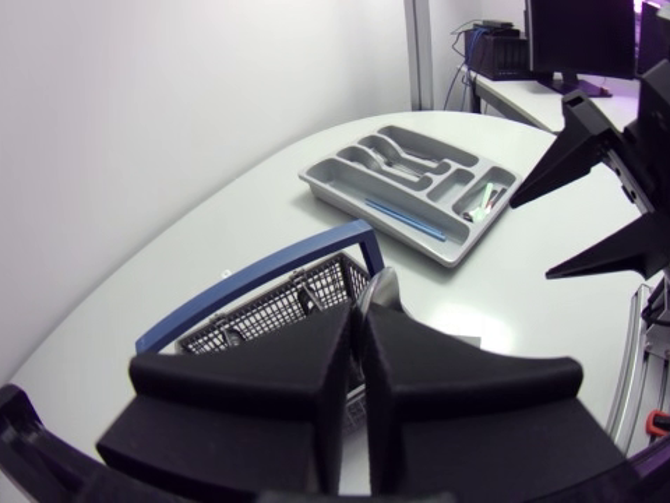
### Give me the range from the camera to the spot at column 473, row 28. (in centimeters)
about 100.8 centimeters

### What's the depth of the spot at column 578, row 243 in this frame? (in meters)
about 0.424 meters

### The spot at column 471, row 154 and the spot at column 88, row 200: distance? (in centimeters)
about 81.4 centimeters

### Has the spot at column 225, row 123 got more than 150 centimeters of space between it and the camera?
no

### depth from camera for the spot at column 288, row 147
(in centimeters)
about 84.7 centimeters

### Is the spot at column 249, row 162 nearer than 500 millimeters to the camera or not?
no

